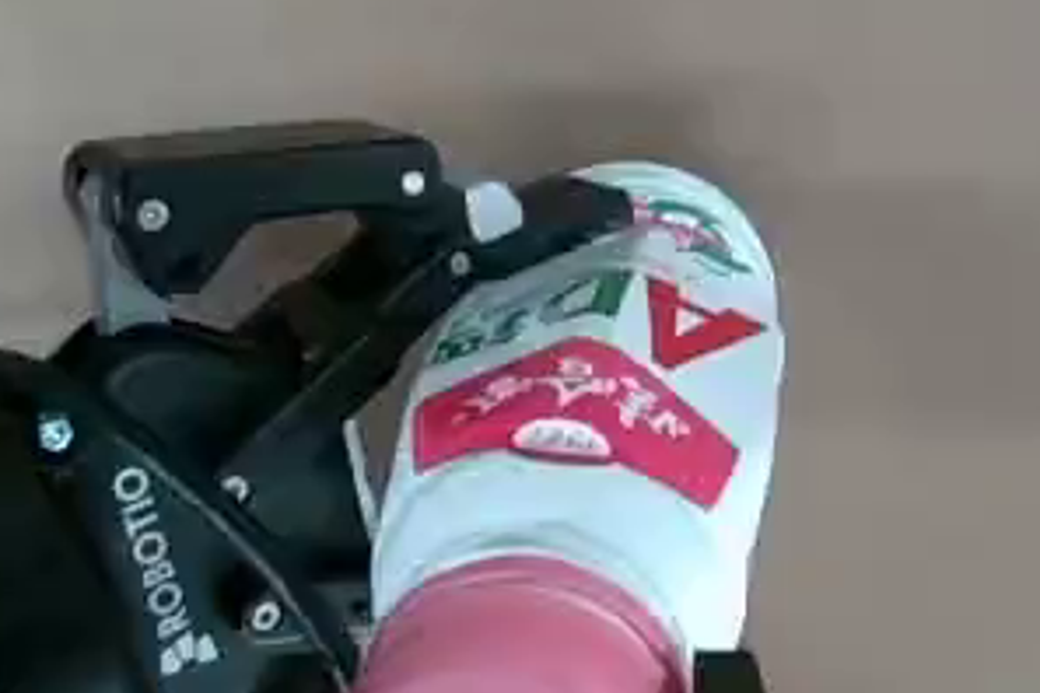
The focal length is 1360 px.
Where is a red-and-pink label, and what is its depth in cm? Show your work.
Pixel: (579, 400)
Edges: (435, 393), (722, 435)
Size in pixels = √((722 - 435)² + (435 - 393)²) = 290 px
Actual size ≈ 4.3 cm
Distance = focal length · actual size / size in pixels = 1360 · 4.3 / 290 = 20.2 cm
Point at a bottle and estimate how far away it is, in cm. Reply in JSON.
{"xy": [579, 477], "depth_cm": 17.5}
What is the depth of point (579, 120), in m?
0.33
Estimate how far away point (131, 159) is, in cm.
21.2
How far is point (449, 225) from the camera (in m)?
0.25
